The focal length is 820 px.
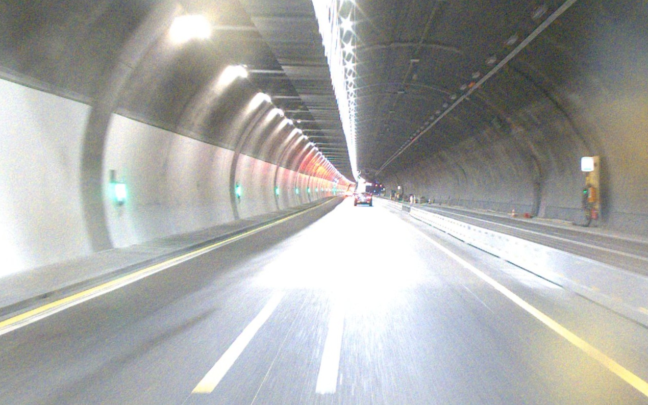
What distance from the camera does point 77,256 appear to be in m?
16.7

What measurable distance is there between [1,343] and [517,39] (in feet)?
86.8

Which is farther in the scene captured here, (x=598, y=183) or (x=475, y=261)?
(x=598, y=183)

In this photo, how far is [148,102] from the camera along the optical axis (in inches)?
844

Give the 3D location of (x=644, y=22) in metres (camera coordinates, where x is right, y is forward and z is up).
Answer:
(9.21, 23.07, 4.95)

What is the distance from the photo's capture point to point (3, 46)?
1294 cm

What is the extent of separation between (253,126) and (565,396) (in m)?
33.6

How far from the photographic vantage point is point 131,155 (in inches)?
839

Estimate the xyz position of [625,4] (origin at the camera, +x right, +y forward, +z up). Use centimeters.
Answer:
(851, 2268, 533)

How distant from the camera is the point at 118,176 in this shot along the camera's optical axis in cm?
2035

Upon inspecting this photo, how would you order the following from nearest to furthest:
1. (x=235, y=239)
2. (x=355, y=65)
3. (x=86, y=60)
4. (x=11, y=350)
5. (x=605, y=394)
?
1. (x=605, y=394)
2. (x=11, y=350)
3. (x=86, y=60)
4. (x=235, y=239)
5. (x=355, y=65)

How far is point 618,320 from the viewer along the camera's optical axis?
976cm

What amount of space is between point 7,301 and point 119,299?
1.47 meters

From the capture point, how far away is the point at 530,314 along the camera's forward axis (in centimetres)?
1035

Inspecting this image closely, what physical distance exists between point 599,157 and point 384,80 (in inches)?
729

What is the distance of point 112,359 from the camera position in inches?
294

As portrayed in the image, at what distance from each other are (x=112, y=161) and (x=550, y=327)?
1313 centimetres

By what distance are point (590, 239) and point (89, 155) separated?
16.6 m

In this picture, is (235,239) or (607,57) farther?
(607,57)

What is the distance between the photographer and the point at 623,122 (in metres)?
30.9

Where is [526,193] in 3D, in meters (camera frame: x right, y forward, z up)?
(13.24, 53.23, 0.55)

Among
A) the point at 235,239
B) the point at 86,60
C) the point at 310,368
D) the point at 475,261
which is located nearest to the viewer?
the point at 310,368

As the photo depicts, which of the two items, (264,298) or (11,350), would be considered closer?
(11,350)
